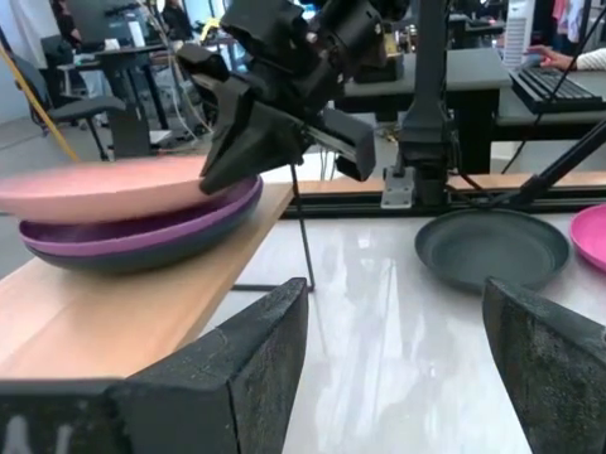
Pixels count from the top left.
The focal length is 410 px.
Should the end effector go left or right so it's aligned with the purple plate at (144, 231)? Confirmed: left.
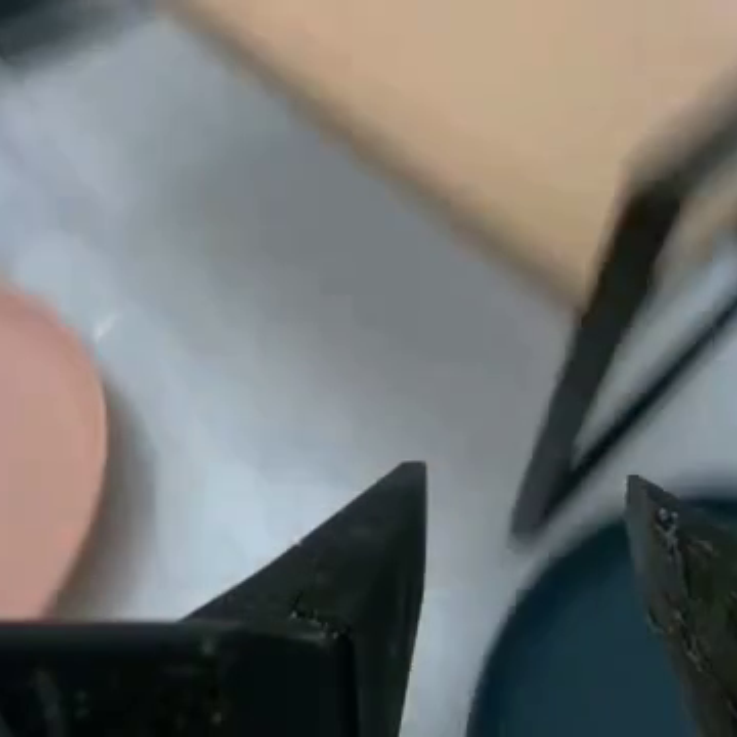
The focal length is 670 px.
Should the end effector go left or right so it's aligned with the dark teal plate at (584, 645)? Confirmed: right.
